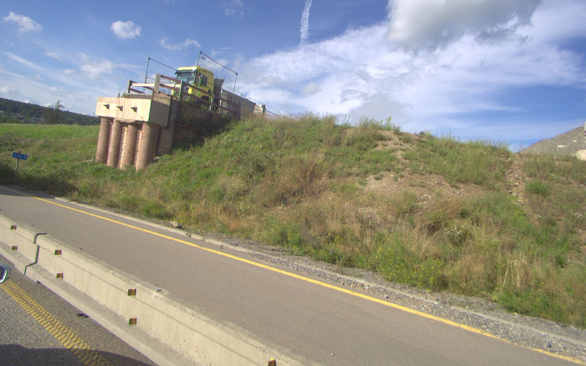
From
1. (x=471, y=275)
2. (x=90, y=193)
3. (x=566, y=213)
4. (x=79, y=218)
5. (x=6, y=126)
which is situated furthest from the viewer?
(x=6, y=126)

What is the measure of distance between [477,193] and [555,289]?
660cm

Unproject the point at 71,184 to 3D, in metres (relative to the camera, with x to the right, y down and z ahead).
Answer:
(-9.19, -0.27, 12.44)

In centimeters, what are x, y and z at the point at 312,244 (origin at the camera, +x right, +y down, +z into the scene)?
(42, 115, 676)

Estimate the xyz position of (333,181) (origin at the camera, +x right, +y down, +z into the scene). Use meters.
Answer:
(1.50, -0.36, 11.60)

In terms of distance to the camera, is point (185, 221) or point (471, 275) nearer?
point (471, 275)

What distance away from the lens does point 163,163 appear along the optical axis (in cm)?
1721

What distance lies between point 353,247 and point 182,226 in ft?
16.1

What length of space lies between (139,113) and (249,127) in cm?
655

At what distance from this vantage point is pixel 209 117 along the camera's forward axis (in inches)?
800

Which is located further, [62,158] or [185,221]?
[62,158]

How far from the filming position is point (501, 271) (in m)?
5.84

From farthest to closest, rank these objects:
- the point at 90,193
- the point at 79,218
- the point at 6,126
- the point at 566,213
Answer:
1. the point at 6,126
2. the point at 90,193
3. the point at 566,213
4. the point at 79,218

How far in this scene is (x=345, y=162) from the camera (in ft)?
44.3

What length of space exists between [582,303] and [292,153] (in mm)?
11971

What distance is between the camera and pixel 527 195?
12371 mm

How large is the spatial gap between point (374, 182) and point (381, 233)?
3.83 meters

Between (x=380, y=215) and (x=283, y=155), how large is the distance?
6.99m

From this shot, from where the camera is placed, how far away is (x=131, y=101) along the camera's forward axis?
17980 millimetres

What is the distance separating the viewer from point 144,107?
1724 centimetres

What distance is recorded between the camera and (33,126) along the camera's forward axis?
158ft

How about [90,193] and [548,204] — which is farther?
[90,193]

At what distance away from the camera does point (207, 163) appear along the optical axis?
52.2 ft
